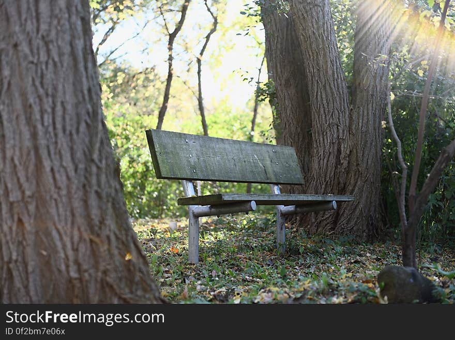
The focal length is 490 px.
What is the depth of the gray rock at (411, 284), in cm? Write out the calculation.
Endpoints: (378, 284), (434, 284)
Real size ≈ 30.8 cm
Apparent size = 434 - 378 = 56 px
Distance from the camera = focal length · real size / apparent size = 490 · 30.8 / 56 = 269.5 cm
